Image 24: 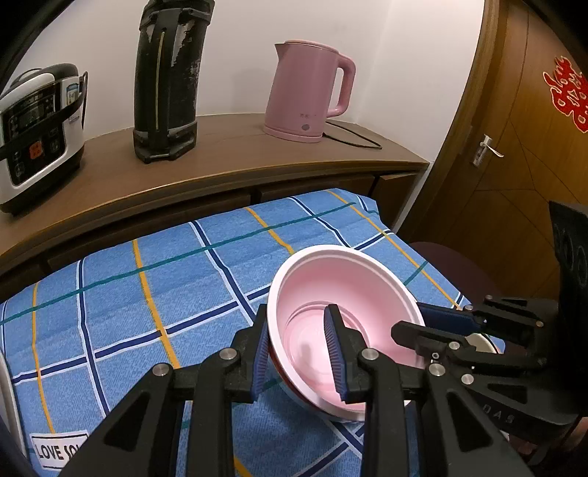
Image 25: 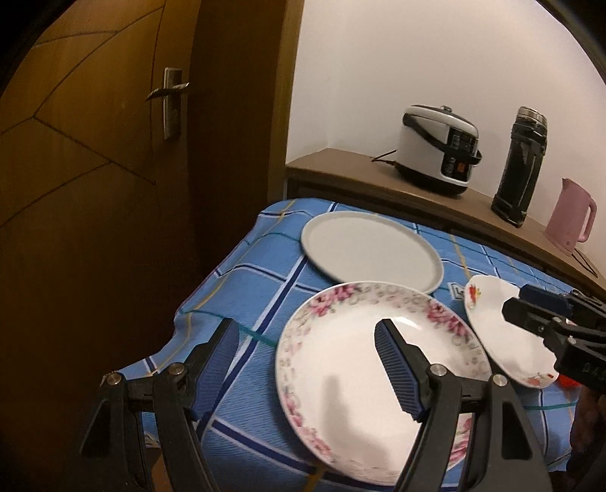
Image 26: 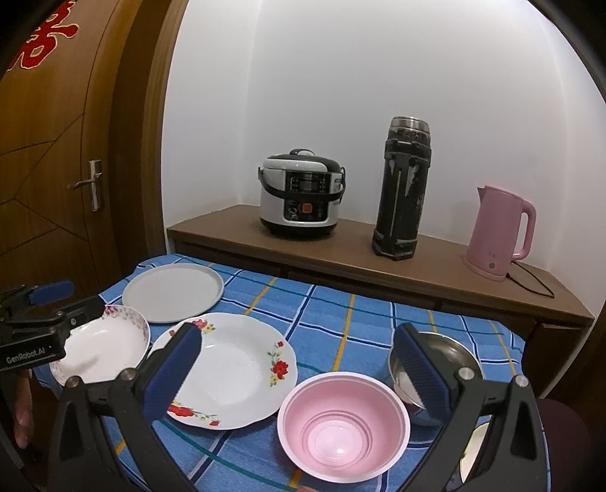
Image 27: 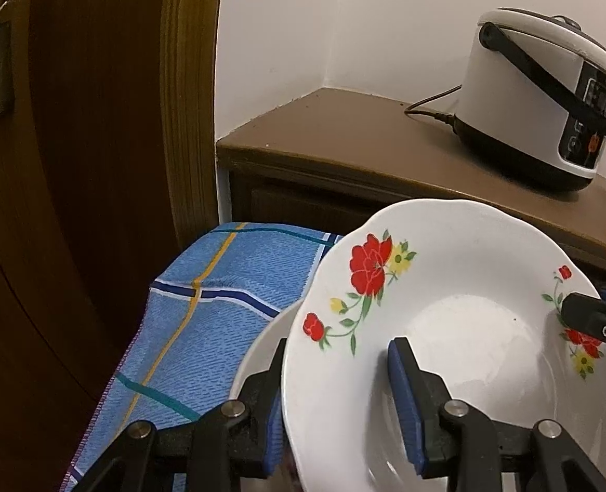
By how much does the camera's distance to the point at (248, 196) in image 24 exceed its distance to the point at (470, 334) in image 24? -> 0.214 meters.
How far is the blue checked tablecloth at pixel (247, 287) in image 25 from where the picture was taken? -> 0.218 meters.
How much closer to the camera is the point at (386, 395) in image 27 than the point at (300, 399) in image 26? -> 0.060 meters.
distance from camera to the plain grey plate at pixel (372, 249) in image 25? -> 0.300 meters.
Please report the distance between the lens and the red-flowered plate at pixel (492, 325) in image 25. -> 0.201 meters.
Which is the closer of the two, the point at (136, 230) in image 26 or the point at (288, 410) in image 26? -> The point at (288, 410) in image 26.
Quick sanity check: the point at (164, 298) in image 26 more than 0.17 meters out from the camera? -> Yes.
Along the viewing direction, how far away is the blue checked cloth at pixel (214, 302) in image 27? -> 0.191 meters.
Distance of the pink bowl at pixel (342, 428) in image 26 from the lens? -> 0.172 meters.
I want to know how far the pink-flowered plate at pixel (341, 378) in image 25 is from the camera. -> 0.152 meters.
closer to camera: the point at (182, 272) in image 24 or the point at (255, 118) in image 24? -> The point at (182, 272) in image 24.
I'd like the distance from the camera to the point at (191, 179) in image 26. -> 0.621 meters.
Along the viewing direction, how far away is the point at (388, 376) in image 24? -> 0.063 meters.
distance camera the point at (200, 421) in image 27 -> 0.072 meters.
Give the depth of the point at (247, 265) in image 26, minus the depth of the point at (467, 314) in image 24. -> 0.402 meters.
